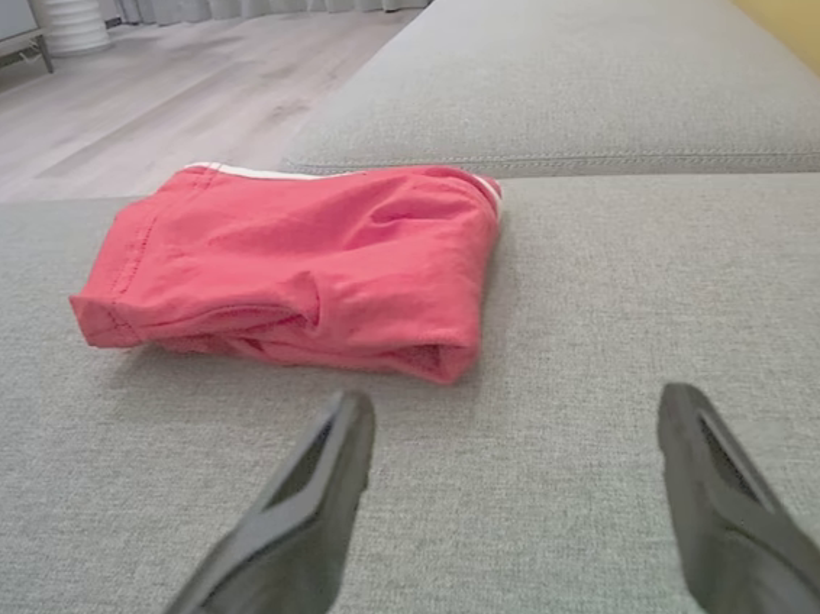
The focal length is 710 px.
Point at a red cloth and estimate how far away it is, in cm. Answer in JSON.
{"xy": [313, 304], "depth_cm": 23.3}
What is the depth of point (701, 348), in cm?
26.7
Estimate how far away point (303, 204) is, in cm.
29.5
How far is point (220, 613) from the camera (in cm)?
6.9
